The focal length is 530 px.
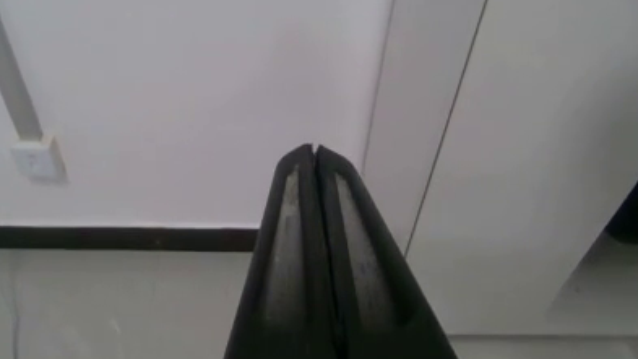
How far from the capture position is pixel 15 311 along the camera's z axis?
109.6 centimetres

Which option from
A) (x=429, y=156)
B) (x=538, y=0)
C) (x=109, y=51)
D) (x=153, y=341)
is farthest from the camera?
(x=153, y=341)

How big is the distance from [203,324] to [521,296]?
0.630 meters

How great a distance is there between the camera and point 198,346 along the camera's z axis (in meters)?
1.087

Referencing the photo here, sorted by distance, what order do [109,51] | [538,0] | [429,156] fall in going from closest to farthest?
[538,0] < [429,156] < [109,51]

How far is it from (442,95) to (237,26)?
384 mm

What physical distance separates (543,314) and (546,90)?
0.529 m

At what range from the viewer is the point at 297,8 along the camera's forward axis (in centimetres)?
83.8

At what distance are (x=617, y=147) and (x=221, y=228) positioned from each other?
2.608 feet

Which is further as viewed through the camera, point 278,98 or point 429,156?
point 278,98

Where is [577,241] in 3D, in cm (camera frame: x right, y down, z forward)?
(37.4, 9.1, 80.9)

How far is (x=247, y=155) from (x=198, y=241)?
28.4cm

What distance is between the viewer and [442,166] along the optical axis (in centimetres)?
65.6

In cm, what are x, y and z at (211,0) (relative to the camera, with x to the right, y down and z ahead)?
(-16.7, -27.6, 81.4)

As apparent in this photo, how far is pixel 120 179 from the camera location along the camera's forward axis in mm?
1072

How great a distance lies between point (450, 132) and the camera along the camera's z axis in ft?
2.029

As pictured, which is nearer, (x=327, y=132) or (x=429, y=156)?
(x=429, y=156)

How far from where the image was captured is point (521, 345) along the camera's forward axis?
3.713 ft

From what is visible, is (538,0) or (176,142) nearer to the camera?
(538,0)

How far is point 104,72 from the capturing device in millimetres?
888

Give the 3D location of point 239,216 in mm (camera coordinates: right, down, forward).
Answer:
(-180, 84, 1182)

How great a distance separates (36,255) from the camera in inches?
46.79

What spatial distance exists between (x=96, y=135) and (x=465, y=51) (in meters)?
0.716
